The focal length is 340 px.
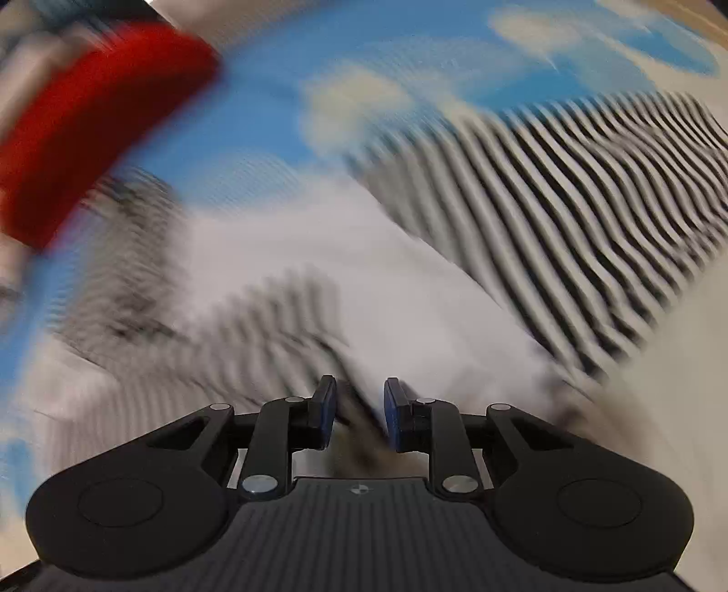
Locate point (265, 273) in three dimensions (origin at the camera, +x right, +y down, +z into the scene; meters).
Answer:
(-0.074, -0.024, 0.252)

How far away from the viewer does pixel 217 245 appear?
28.1 cm

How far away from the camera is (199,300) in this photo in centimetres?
26.5

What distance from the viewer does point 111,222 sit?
14.41 inches

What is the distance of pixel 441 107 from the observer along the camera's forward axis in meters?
0.291

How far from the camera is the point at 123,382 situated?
10.11 inches

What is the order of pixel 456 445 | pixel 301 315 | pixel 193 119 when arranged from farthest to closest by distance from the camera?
pixel 193 119, pixel 301 315, pixel 456 445

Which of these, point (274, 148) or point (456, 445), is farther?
point (274, 148)

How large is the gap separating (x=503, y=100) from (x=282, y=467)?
350 mm

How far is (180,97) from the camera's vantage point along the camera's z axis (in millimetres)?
511

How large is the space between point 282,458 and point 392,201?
8.13 inches

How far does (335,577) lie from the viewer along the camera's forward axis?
0.036 m

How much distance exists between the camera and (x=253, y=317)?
0.238m

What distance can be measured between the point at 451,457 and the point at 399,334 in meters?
0.131

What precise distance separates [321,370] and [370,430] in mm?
49

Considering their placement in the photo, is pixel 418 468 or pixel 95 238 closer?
pixel 418 468

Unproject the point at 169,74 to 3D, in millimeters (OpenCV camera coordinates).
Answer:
(-361, -429, 452)

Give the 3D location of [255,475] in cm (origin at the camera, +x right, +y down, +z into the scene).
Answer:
(-2.1, 3.4, 6.0)

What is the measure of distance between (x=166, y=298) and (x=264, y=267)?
11.2cm

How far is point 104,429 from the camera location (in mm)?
241

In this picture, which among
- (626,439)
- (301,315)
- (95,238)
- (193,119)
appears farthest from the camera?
(193,119)

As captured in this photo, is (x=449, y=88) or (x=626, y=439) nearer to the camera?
(x=626, y=439)

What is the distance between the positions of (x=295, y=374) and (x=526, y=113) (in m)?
0.299
